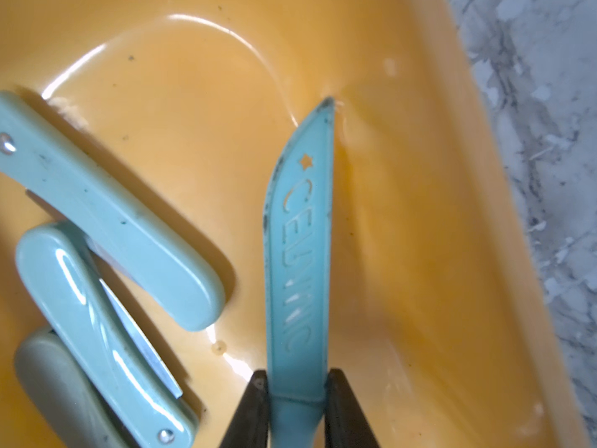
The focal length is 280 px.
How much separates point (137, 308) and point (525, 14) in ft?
0.58

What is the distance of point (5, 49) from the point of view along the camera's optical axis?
8.8cm

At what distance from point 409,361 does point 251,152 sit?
104 mm

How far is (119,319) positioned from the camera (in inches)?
3.99

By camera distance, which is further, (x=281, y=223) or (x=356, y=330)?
(x=356, y=330)

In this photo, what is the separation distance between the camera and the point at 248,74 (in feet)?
0.32

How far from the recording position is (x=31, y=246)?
0.297 feet

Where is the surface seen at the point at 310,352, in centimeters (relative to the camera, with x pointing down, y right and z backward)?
(3.6, 0.4, -8.4)

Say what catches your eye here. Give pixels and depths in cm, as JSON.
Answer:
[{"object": "storage box", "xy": [191, 42], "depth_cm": 9.5}, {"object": "fruit knife", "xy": [297, 260], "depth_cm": 8.1}]

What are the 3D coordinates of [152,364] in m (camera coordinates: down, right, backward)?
(0.050, -0.056, -0.106)

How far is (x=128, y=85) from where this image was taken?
9.5 centimetres

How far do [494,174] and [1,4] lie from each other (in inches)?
6.95

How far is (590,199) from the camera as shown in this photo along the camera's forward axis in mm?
118

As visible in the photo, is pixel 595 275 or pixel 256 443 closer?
pixel 256 443

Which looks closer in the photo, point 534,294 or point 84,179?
point 84,179

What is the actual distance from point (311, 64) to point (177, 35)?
0.05 m

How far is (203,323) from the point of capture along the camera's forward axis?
101 millimetres

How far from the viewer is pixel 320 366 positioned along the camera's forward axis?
84 millimetres
